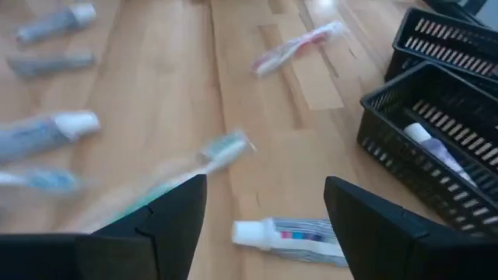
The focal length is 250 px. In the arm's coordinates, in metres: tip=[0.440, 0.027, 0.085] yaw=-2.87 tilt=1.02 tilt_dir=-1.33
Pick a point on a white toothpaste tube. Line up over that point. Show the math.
White toothpaste tube: at (288, 232)
Spot straight below the gripper: (256, 240)
Error right in the picture ≈ 0.022 m
Error up in the picture ≈ 0.005 m
Picture right, in the arm's axes = (cos(yaw), sin(yaw)) = (cos(-2.87), sin(-2.87)) = (-0.963, -0.268)
Picture up, in the arm's axes = (-sin(yaw), cos(yaw)) = (0.268, -0.963)
Move = error right · picture right + error up · picture up = 0.022 · (-0.963, -0.268) + 0.005 · (0.268, -0.963) = (-0.020, -0.011) m
Goal = tip + move = (0.440, 0.027) + (-0.020, -0.011) = (0.420, 0.016) m
Length of the move = √((-0.020)² + (-0.011)²) = 0.023 m
Lined up to begin with (within 0.02 m)? 0.023 ≥ 0.02, so no
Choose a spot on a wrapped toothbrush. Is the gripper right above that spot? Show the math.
Wrapped toothbrush: at (222, 149)
Spot straight below the gripper: (256, 240)
Error right in the picture ≈ -0.028 m
Error up in the picture ≈ 0.076 m
Picture right, in the arm's axes = (cos(yaw), sin(yaw)) = (cos(-2.87), sin(-2.87)) = (-0.963, -0.268)
Picture up, in the arm's axes = (-sin(yaw), cos(yaw)) = (0.268, -0.963)
Move = error right · picture right + error up · picture up = -0.028 · (-0.963, -0.268) + 0.076 · (0.268, -0.963) = (0.047, -0.066) m
Goal = tip + move = (0.440, 0.027) + (0.047, -0.066) = (0.487, -0.039) m
Length of the move = √(0.047² + (-0.066)²) = 0.081 m
Lined up (within 0.02 m)? 0.081 ≥ 0.02, so no
